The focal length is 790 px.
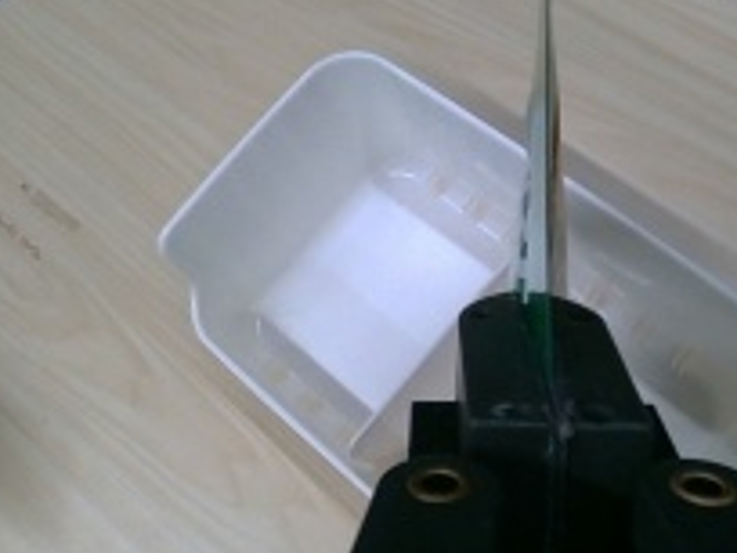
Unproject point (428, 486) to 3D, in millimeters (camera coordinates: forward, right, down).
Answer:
(74, 6, 20)

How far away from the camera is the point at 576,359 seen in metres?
0.092

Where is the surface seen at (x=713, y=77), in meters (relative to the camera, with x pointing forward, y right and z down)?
(0.393, 0.179, -0.103)

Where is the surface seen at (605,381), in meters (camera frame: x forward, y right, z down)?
(0.086, 0.027, 0.012)

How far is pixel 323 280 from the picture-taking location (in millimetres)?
407

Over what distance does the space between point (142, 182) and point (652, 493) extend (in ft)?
1.397

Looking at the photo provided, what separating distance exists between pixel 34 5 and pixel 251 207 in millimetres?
267

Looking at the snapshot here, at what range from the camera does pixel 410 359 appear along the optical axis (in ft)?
1.258

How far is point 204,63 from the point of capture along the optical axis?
47.6 cm

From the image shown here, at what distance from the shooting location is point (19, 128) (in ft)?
1.622

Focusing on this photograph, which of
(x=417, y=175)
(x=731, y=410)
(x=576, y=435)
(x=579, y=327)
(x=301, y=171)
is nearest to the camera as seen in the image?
(x=576, y=435)

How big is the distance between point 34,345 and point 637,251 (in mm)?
324

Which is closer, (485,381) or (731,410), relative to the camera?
(485,381)

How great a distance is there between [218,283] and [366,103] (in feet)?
0.354

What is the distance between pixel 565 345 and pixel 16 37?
51.1cm

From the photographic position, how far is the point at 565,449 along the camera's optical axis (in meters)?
0.077

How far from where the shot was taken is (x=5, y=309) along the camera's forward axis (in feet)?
1.497

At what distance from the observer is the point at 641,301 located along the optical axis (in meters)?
0.333

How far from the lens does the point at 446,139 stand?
35.4 centimetres

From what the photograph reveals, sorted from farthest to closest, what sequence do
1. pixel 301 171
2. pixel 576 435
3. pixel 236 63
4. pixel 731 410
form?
pixel 236 63, pixel 301 171, pixel 731 410, pixel 576 435

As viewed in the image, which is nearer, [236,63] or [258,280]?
[258,280]

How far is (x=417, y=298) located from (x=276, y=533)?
131 millimetres

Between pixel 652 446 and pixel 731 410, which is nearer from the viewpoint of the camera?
pixel 652 446
